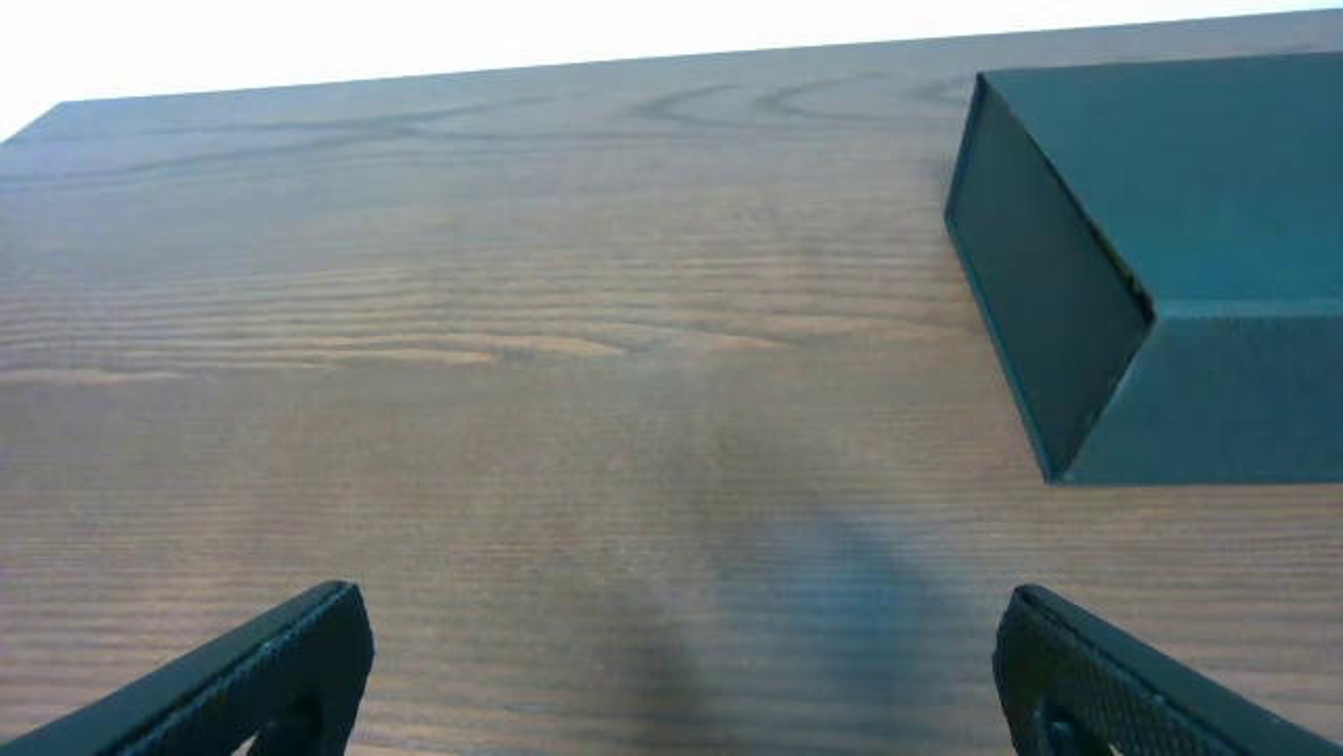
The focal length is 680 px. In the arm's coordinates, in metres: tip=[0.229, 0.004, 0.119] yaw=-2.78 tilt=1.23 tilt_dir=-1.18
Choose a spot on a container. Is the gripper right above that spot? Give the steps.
Container: at (1176, 232)
Going straight down, the gripper lands: below the picture
Gap right in the picture ~ 0.154 m
Gap up in the picture ~ 0.138 m
Picture right, in the arm's axes = (cos(yaw), sin(yaw)) = (cos(-2.78), sin(-2.78)) = (-0.935, -0.354)
Picture up, in the arm's axes = (-sin(yaw), cos(yaw)) = (0.354, -0.935)
Move = gap right * picture right + gap up * picture up = 0.154 * (-0.935, -0.354) + 0.138 * (0.354, -0.935) = (-0.095, -0.184) m
New position = tip + move = (0.229, 0.004) + (-0.095, -0.184) = (0.134, -0.180) m
Distance to move = sqrt((-0.095)**2 + (-0.184)**2) = 0.207 m
Lined up (within 0.02 m)? 0.207 >= 0.02, so no
